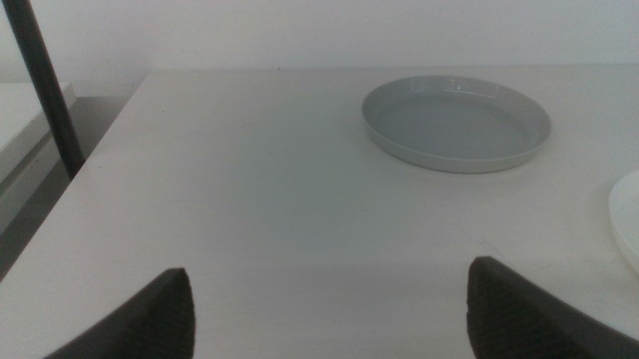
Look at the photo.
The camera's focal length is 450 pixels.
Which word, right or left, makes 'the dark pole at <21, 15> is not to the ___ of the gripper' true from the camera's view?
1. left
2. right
2. right

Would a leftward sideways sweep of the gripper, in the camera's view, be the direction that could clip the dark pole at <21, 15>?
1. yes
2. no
1. yes

